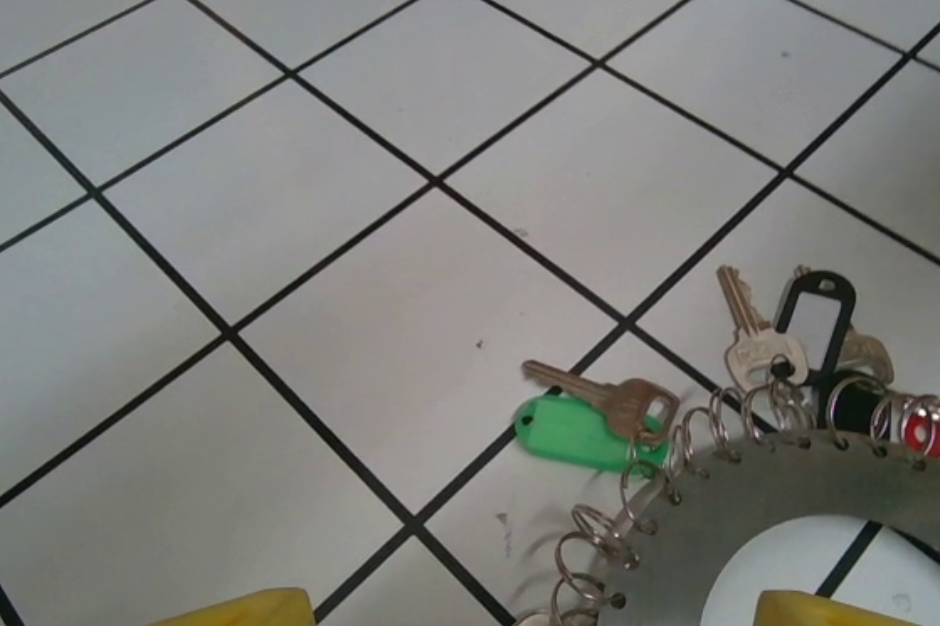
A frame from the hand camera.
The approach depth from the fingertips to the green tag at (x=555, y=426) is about 11.5 cm.
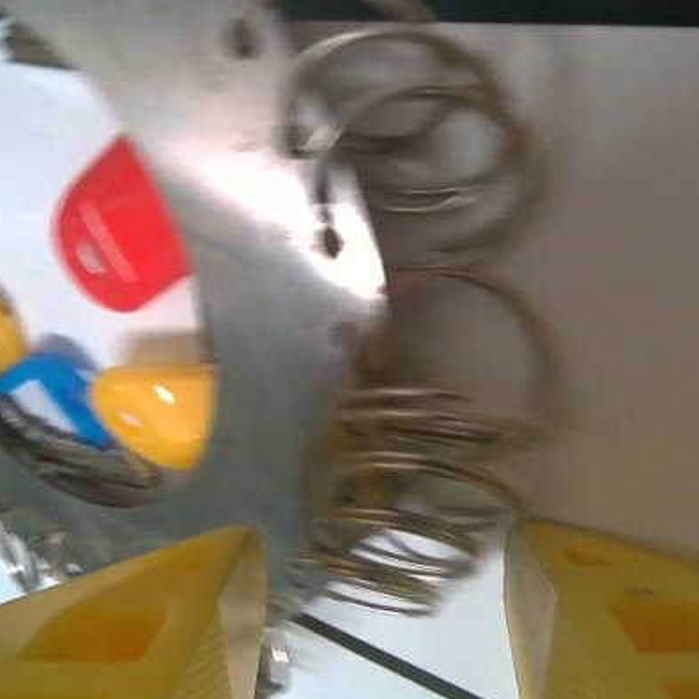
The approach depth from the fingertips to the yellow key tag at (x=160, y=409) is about 2.3 cm.
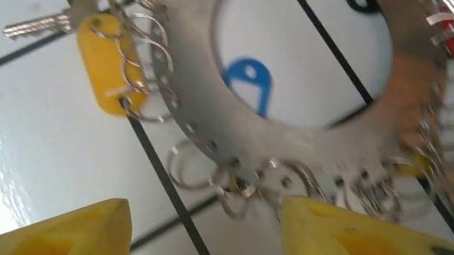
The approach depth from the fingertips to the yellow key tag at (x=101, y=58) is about 7.3 cm.
